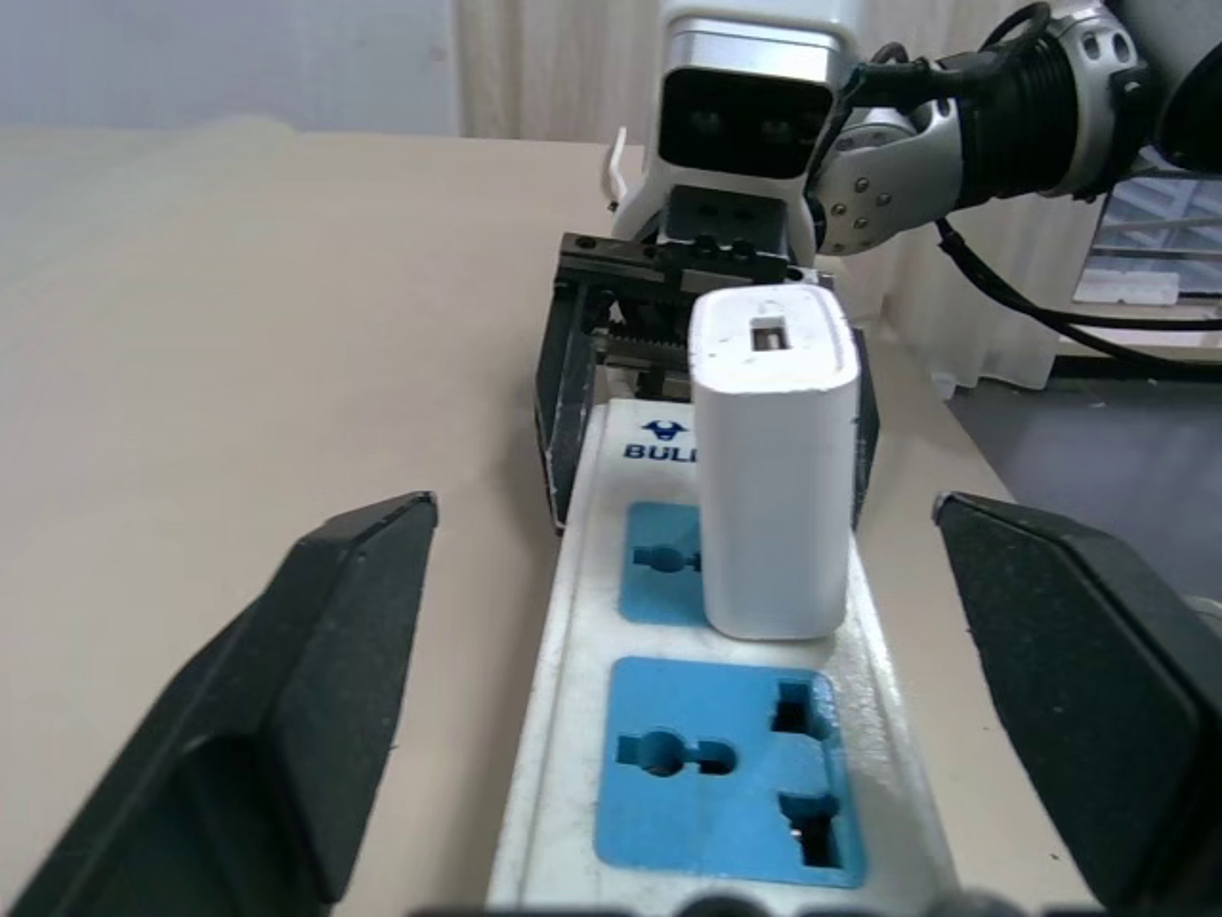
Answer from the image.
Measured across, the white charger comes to 2.1 centimetres.
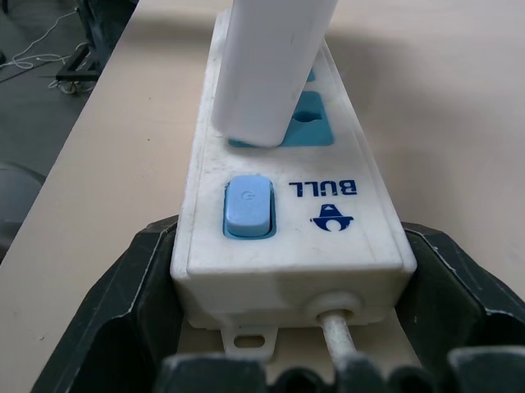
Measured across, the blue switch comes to 1.1 centimetres.
